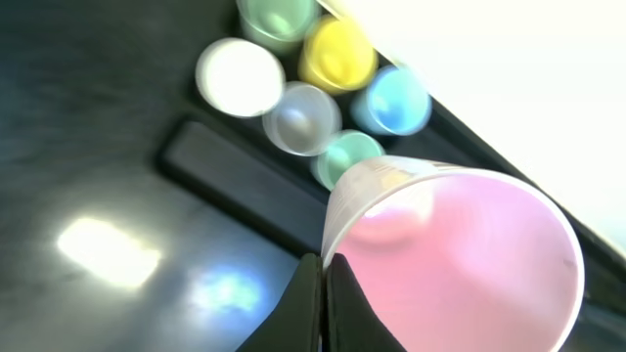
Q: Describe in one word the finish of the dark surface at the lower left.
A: Glossy
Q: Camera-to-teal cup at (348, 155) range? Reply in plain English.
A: I'd say 0.368 m.
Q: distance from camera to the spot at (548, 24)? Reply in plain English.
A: Close to 0.343 m.
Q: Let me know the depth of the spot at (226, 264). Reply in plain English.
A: That's 0.396 m.
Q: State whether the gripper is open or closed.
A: Closed, or nearly so
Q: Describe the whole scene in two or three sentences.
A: A large pink cup-like object fills much of the right side of the view, next to the dark fingers of a gripper. Behind it, a blurry cluster of small round containers in green, yellow, white, grey and blue sits near a dark rectangular object on a dark surface. A bright white area fills the upper right corner.
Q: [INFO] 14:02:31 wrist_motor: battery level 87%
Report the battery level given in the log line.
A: The battery level is 87%.
